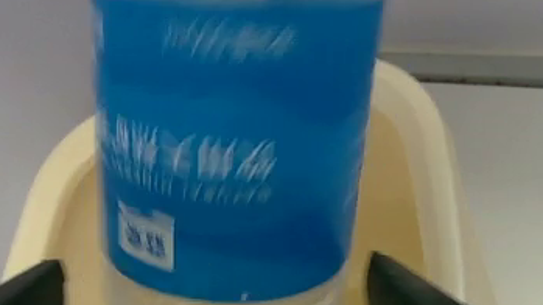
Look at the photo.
**From fingertips to the bottle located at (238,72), what's the distance? Report lengths in cm.**
Approximately 5.1 centimetres.

